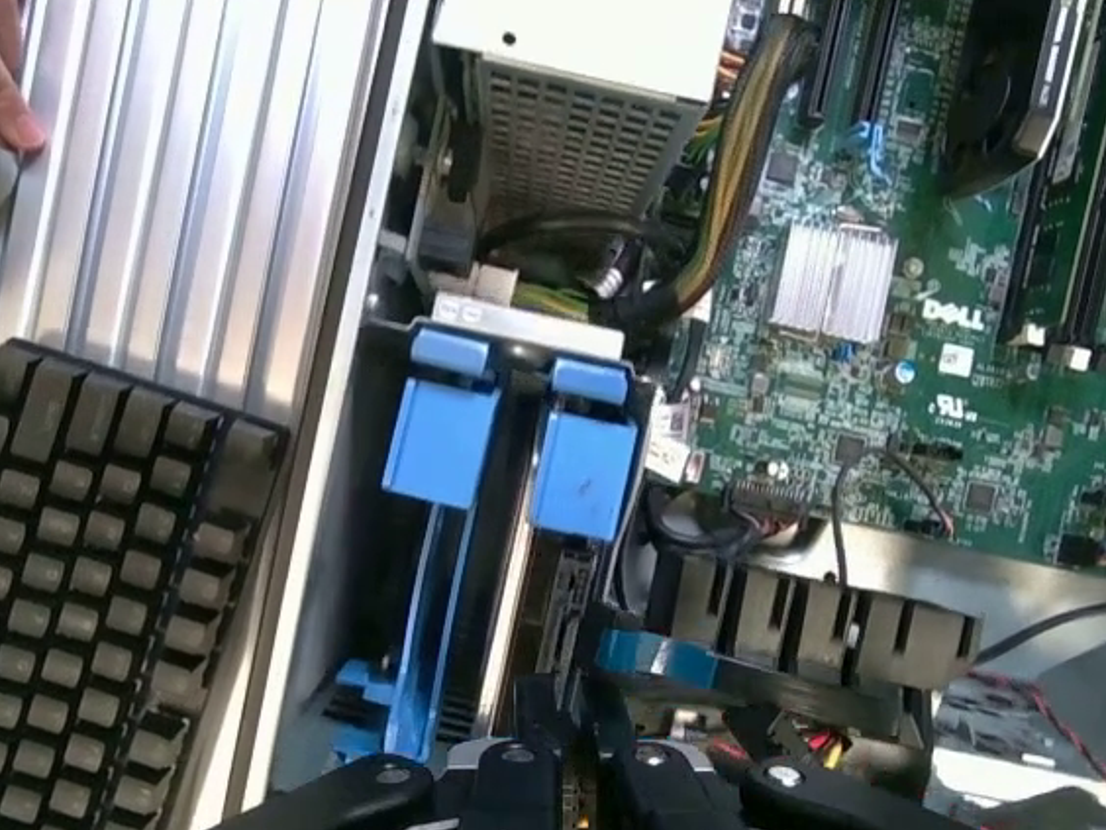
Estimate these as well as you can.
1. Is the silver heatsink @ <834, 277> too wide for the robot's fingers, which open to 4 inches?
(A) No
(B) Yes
A
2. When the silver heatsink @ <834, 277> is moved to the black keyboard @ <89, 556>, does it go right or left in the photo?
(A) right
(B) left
B
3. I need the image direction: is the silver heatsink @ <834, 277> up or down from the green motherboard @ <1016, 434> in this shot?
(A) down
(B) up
B
